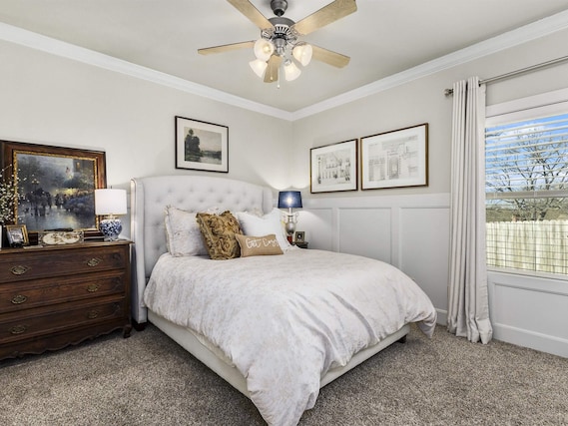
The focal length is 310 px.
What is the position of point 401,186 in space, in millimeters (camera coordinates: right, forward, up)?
(1283, 3394, 293)

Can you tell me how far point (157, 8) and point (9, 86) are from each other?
144 centimetres

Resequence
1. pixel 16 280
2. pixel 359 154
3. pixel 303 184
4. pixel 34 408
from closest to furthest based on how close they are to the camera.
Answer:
pixel 34 408 → pixel 16 280 → pixel 359 154 → pixel 303 184

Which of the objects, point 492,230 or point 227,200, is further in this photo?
point 227,200

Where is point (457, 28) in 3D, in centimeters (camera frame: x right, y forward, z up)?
(141, 252, 150)

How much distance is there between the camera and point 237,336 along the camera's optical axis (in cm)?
171

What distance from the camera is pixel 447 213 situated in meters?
3.03

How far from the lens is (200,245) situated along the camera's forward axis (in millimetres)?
3002

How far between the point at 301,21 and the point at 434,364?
2.52 metres

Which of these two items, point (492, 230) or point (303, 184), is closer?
point (492, 230)

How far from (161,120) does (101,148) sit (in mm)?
702

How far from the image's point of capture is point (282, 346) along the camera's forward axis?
1539 mm

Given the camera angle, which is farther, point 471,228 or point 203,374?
point 471,228

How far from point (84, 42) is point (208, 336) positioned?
8.97ft

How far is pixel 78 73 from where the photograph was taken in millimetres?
2899

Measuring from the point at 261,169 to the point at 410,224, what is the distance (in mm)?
2125

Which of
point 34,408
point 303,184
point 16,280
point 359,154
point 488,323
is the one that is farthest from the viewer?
point 303,184

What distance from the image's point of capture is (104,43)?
2.78m

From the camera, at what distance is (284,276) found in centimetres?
202

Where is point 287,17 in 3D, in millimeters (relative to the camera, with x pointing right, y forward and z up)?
(31, 2367, 1479)

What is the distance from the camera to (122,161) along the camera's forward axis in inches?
125

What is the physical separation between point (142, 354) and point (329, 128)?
331cm

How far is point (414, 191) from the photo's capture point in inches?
130
